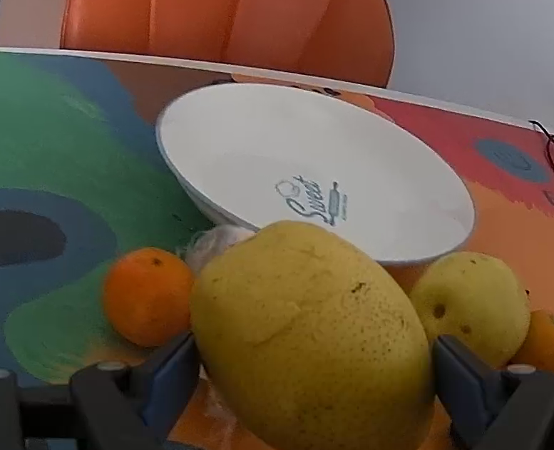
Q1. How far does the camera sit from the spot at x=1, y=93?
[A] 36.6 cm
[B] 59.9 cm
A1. [A]

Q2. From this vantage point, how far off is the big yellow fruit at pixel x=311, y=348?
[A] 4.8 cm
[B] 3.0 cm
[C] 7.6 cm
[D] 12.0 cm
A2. [D]

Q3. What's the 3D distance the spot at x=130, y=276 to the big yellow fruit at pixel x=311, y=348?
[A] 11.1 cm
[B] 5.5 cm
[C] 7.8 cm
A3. [A]

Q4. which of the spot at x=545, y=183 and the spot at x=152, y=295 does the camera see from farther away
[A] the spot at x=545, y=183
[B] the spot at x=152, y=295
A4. [A]

